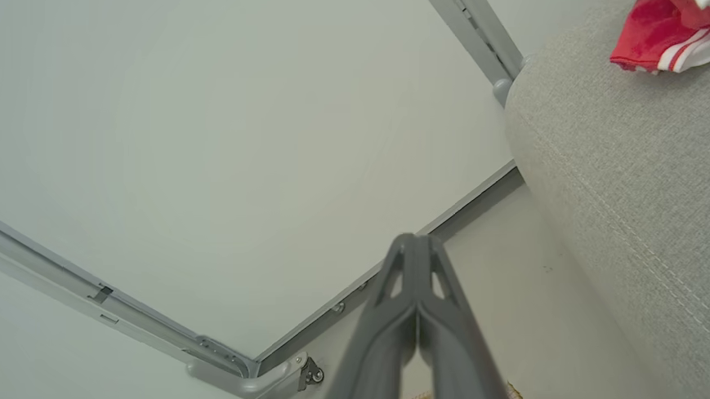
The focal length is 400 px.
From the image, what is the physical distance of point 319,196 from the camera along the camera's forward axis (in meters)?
0.88

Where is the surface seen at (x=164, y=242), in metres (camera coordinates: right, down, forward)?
(-0.421, 0.098, 0.938)

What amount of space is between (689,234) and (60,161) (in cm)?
100.1

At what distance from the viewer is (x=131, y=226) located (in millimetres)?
917

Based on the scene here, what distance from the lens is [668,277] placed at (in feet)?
0.66

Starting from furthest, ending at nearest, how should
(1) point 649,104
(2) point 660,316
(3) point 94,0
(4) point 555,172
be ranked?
(3) point 94,0 > (4) point 555,172 > (1) point 649,104 > (2) point 660,316

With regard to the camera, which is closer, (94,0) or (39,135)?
(94,0)

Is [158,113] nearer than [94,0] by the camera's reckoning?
No

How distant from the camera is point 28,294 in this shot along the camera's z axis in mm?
818

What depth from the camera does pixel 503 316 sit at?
672 mm

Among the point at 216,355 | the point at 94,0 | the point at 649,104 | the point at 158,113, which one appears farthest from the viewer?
the point at 216,355

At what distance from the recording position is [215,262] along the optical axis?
96.3 centimetres

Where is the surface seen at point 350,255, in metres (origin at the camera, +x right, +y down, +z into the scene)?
(-0.010, 0.135, 0.951)

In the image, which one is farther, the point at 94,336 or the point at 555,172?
the point at 94,336

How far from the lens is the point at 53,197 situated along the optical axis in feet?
2.90

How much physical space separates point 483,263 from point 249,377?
2.325ft

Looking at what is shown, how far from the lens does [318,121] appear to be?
31.33 inches

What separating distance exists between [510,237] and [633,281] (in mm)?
577

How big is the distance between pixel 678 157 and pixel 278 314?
0.97 meters

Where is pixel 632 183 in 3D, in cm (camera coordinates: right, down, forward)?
(18.2, -1.0, 24.3)

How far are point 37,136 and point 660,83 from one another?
989 mm

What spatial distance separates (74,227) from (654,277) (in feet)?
3.44

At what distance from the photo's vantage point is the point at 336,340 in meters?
1.02
